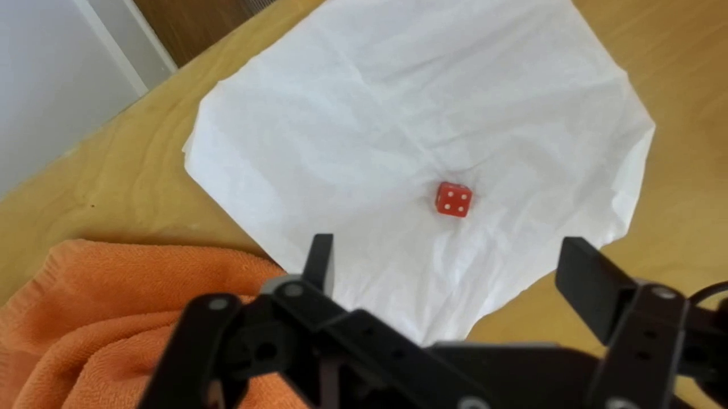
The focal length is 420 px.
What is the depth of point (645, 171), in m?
0.227
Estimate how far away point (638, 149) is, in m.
0.213
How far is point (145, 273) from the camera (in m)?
0.240
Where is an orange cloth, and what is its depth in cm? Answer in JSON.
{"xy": [84, 287], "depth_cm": 24.6}
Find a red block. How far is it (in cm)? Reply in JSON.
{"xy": [453, 193], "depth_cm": 22.1}
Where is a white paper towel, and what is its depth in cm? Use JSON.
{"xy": [410, 94], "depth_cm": 21.8}
